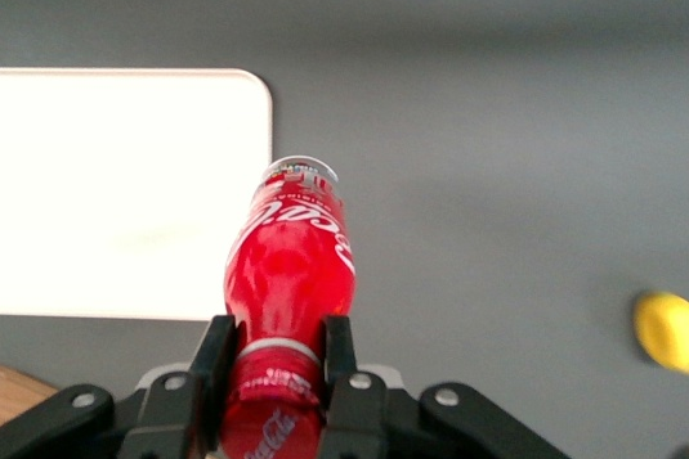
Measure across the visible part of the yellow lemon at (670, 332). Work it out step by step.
Physical size ≈ 8.3 cm
Endpoints: (670, 292), (670, 370)
Size in the image = 370 − 292 = 78 px
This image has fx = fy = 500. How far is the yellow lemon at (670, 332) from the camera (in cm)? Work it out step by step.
Depth = focal length × physical size ÷ size in the image = 500 × 8.3 ÷ 78 = 53.2 cm
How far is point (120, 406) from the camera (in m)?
0.105
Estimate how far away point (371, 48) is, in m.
0.510
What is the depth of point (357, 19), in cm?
50.7
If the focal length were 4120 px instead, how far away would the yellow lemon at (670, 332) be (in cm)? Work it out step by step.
Depth = focal length × physical size ÷ size in the image = 4120 × 8.3 ÷ 78 = 438.4 cm
